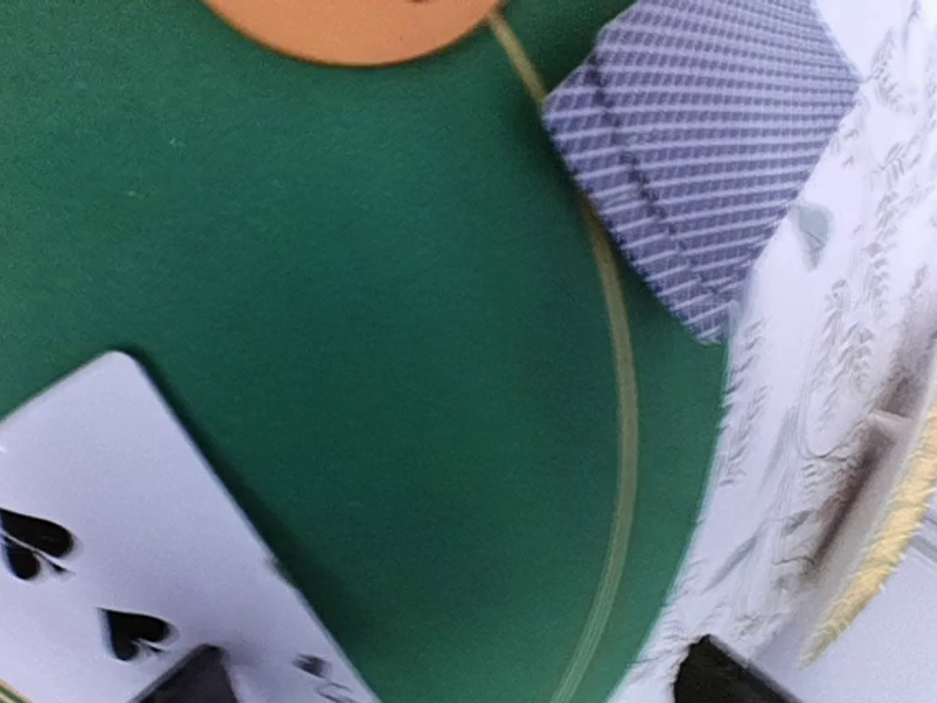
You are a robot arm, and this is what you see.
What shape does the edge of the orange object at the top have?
The visible edge of the orange object is rounded, like part of a circle.
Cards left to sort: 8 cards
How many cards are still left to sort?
There are 8 cards left to sort.
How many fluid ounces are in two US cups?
Two US cups hold 16 US fluid ounces.
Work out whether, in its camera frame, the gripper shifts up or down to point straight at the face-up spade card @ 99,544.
up
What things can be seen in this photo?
Playing card, striped cloth, orange round object, green surface, white patterned material, dark gripper tips
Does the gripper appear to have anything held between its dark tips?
No, the gripper's tips are apart and nothing appears to be held between them.
